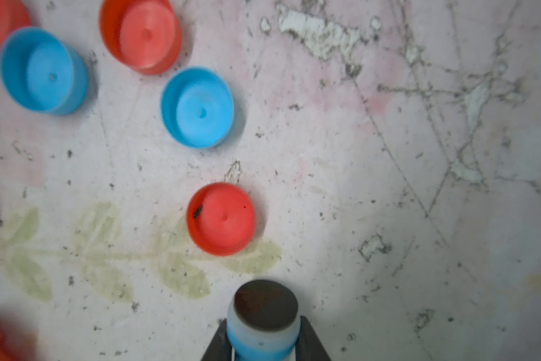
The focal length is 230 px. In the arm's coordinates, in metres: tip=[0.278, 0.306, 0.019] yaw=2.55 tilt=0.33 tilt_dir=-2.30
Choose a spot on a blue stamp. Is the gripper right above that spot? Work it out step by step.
Blue stamp: at (264, 341)
Spot straight below the gripper: (262, 331)
Gap right in the picture: about 0.000 m
Gap up in the picture: about 0.011 m (as if seen from straight overhead; perspective puts the point's pixel below the landing spot)
Picture right, in the arm's axes = (cos(yaw), sin(yaw)) = (cos(2.55), sin(2.55)) = (-0.830, 0.558)
Picture up, in the arm's axes = (-sin(yaw), cos(yaw)) = (-0.558, -0.830)
Move = gap right * picture right + gap up * picture up = 0.000 * (-0.830, 0.558) + 0.011 * (-0.558, -0.830) = (-0.006, -0.009) m
Goal = tip + move = (0.278, 0.306) + (-0.006, -0.009) = (0.272, 0.297) m
Distance to move = sqrt((-0.006)^2 + (-0.009)^2) = 0.011 m
Lined up (within 0.02 m)? 0.011 < 0.02, so yes
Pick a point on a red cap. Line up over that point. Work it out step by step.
Red cap: at (222, 219)
Spot straight below the gripper: (262, 331)
Gap right in the picture: about -0.017 m
Gap up in the picture: about 0.043 m
Picture right, in the arm's axes = (cos(yaw), sin(yaw)) = (cos(2.55), sin(2.55)) = (-0.830, 0.558)
Picture up, in the arm's axes = (-sin(yaw), cos(yaw)) = (-0.558, -0.830)
Move = gap right * picture right + gap up * picture up = -0.017 * (-0.830, 0.558) + 0.043 * (-0.558, -0.830) = (-0.010, -0.045) m
Goal = tip + move = (0.278, 0.306) + (-0.010, -0.045) = (0.268, 0.261) m
Distance to move = sqrt((-0.010)^2 + (-0.045)^2) = 0.046 m
Lined up already (within 0.02 m)? 0.046 >= 0.02, so no
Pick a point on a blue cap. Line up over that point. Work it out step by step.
Blue cap: at (198, 107)
Spot straight below the gripper: (262, 331)
Gap right in the picture: about -0.025 m
Gap up in the picture: about 0.083 m
Picture right, in the arm's axes = (cos(yaw), sin(yaw)) = (cos(2.55), sin(2.55)) = (-0.830, 0.558)
Picture up, in the arm's axes = (-sin(yaw), cos(yaw)) = (-0.558, -0.830)
Move = gap right * picture right + gap up * picture up = -0.025 * (-0.830, 0.558) + 0.083 * (-0.558, -0.830) = (-0.026, -0.083) m
Goal = tip + move = (0.278, 0.306) + (-0.026, -0.083) = (0.252, 0.223) m
Distance to move = sqrt((-0.026)^2 + (-0.083)^2) = 0.087 m
Lined up already (within 0.02 m)? 0.087 >= 0.02, so no
